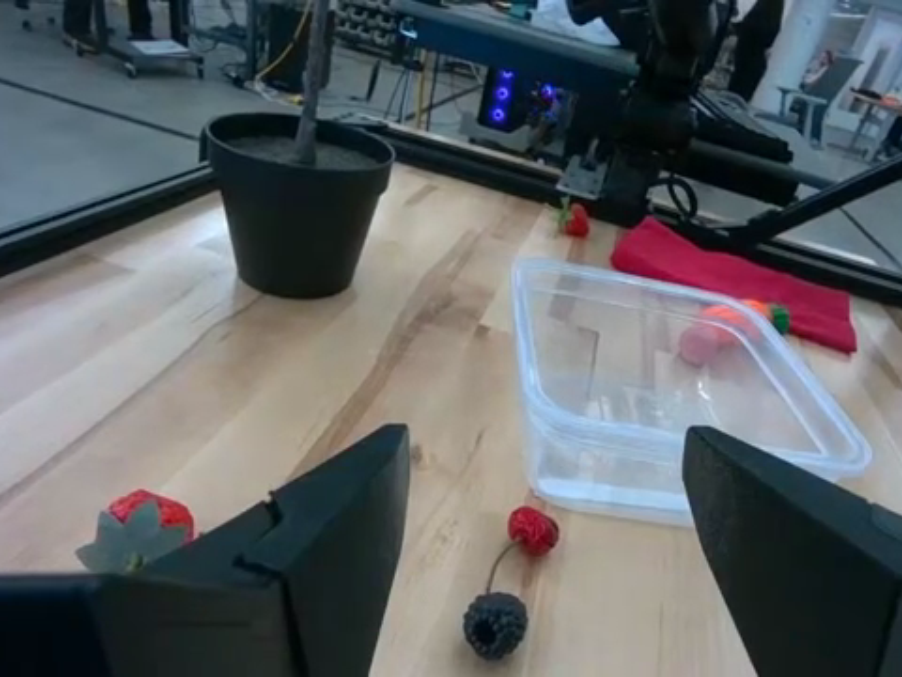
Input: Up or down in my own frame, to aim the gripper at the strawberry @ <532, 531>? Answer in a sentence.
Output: For pointing at the strawberry @ <532, 531>, the required vertical shift in the end effector's frame is down.
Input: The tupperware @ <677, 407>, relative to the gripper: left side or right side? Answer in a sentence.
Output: Aligning the TCP with the tupperware @ <677, 407> requires a shift to the right.
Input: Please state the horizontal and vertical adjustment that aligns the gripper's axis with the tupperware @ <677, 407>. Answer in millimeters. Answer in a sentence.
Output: In the end effector's frame, pointing the fingers straight at the tupperware @ <677, 407> calls for a shift of 110 millimeters right and 119 millimeters down.
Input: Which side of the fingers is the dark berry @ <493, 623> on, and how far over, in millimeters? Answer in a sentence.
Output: The left/right displacement of the dark berry @ <493, 623> relative to the tool tip is 11 millimeters left.
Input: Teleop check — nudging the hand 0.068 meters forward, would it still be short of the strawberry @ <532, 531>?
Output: Yes
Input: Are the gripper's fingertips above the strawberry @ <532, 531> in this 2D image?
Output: Yes.
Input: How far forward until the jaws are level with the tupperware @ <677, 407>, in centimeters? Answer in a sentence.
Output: The approach-axis offset between the TCP and the tupperware @ <677, 407> is 26.7 centimeters.
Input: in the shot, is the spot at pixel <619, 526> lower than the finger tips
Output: Yes.
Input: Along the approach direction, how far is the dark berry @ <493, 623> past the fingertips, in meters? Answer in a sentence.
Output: The forward distance from the fingertips along the tool axis to the dark berry @ <493, 623> is 0.082 meters.
